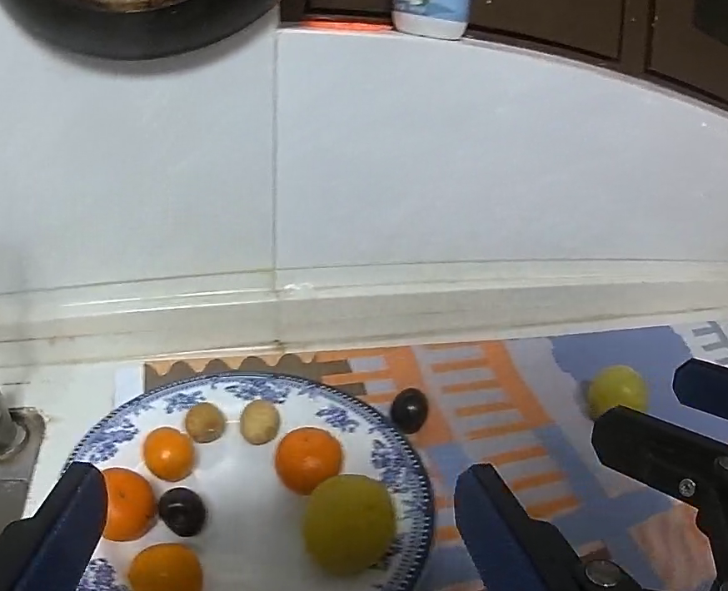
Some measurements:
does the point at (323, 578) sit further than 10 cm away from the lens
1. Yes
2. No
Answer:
1
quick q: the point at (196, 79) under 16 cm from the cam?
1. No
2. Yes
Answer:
1
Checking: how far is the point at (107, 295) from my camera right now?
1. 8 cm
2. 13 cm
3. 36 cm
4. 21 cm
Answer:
3
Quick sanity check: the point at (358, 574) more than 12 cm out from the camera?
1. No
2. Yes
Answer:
2
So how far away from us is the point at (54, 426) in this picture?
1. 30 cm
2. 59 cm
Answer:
1
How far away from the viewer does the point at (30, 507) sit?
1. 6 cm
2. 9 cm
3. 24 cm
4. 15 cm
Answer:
3
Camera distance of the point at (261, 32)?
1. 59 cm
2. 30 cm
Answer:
2
